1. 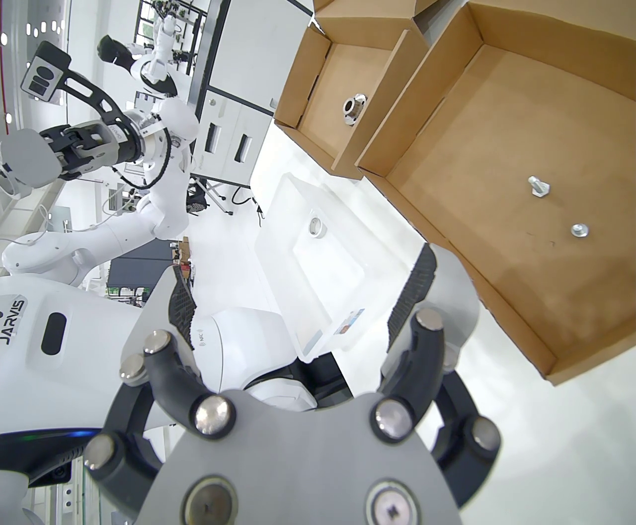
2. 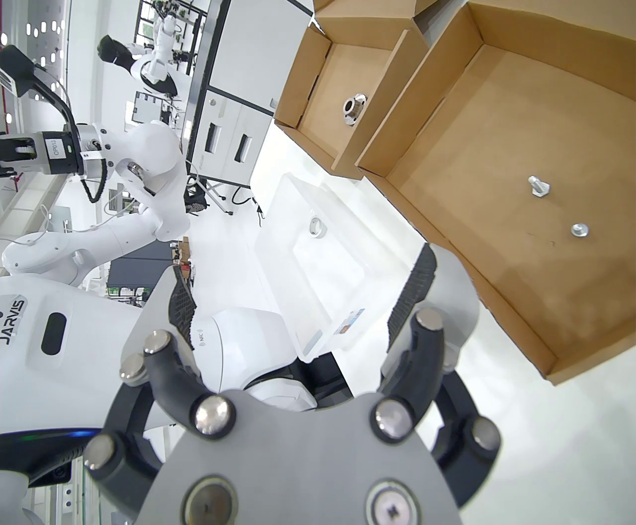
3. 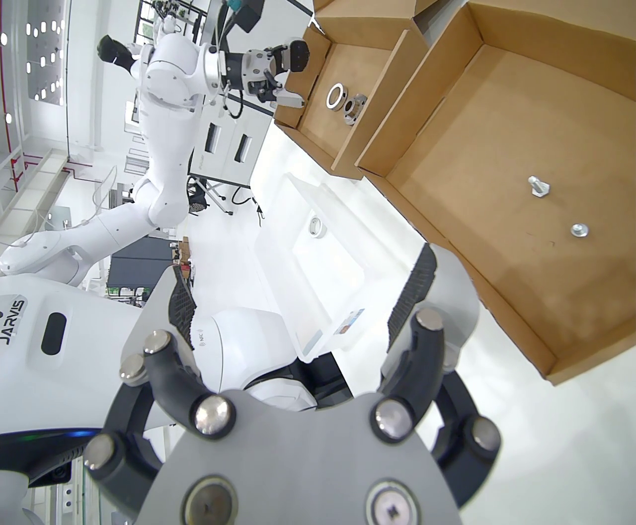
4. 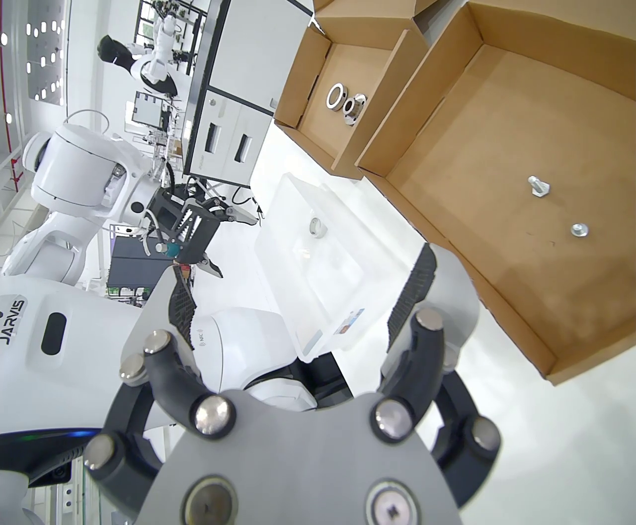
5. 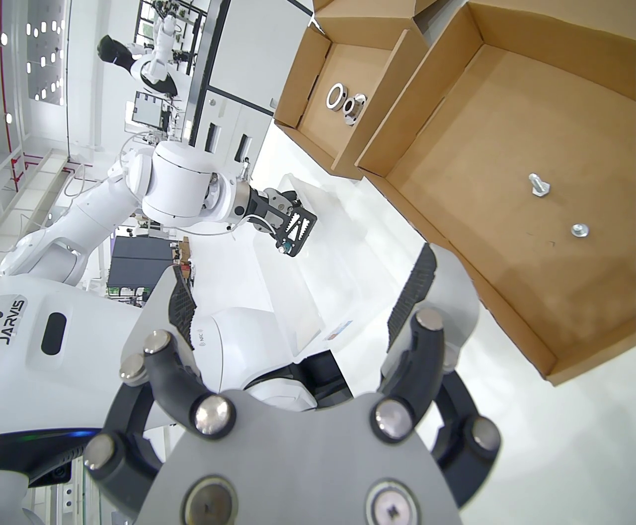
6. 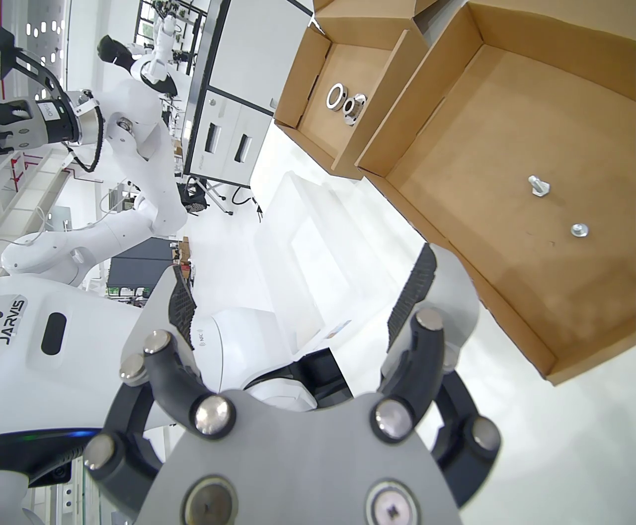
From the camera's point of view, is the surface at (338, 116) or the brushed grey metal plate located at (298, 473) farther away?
The surface at (338, 116)
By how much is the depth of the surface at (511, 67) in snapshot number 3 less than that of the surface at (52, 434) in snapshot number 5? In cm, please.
4.0 cm
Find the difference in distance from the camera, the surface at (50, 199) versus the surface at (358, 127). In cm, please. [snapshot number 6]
~433.5 cm
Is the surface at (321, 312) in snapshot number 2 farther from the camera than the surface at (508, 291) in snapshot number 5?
Yes
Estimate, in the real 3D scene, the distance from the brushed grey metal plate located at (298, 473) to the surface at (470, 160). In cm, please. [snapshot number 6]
~34.7 cm
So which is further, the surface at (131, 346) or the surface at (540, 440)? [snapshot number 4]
The surface at (540, 440)
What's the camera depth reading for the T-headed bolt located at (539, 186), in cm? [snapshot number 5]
~21.5 cm
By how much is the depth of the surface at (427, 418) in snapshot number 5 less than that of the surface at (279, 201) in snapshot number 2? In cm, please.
19.3 cm
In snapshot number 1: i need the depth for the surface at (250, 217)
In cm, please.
~247.8 cm
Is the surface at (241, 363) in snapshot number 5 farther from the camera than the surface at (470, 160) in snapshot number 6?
Yes
